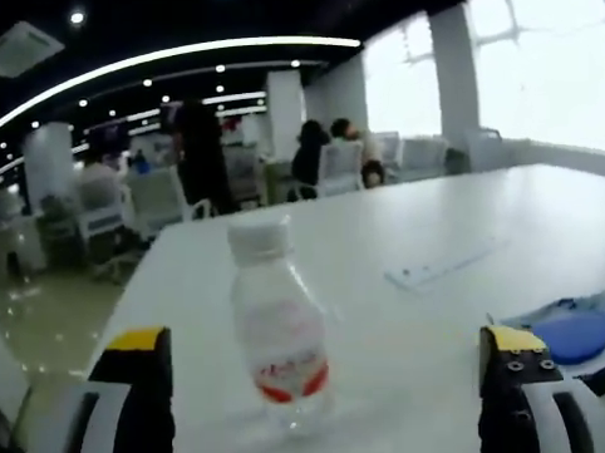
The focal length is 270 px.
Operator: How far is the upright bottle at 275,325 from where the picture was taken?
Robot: about 0.4 ft
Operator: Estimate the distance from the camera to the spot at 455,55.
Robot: about 7.1 ft
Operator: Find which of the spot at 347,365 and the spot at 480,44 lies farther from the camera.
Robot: the spot at 480,44
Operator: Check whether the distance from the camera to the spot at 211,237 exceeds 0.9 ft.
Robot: yes
